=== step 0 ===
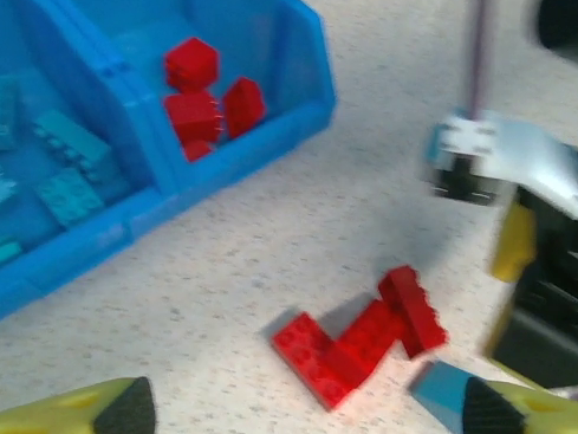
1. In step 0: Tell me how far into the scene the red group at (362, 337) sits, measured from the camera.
300 millimetres
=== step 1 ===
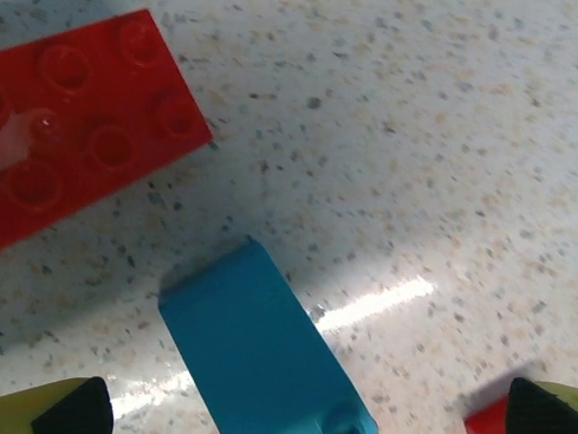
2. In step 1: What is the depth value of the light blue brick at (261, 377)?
106 millimetres
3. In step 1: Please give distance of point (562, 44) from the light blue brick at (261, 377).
142 millimetres
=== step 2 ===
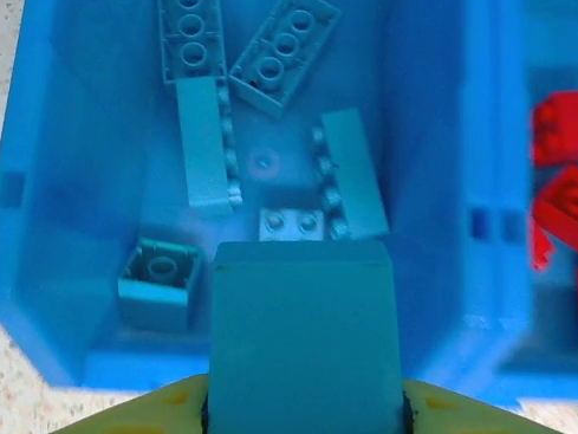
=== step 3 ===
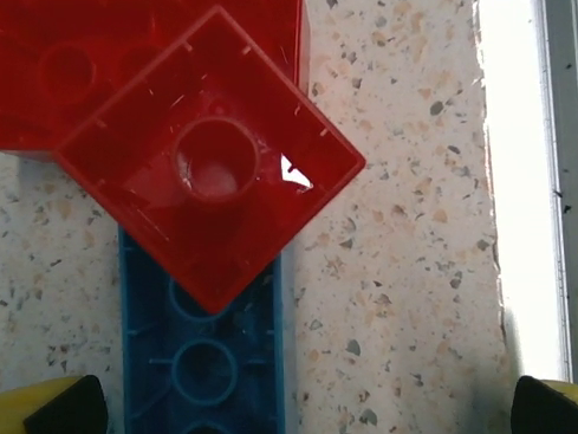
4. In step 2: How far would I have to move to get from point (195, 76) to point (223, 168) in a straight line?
57 millimetres
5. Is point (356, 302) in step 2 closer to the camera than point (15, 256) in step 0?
Yes
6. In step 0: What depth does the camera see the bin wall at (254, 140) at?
355 millimetres
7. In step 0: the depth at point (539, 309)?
203 millimetres
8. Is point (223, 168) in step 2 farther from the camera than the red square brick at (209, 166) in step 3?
Yes
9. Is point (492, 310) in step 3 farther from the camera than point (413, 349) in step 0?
No
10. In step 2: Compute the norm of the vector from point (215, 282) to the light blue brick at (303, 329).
17 millimetres
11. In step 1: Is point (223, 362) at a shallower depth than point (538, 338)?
Yes
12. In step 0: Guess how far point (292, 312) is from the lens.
344 millimetres
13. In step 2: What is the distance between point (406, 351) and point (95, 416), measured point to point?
134 millimetres
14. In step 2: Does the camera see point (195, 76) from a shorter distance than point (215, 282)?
No
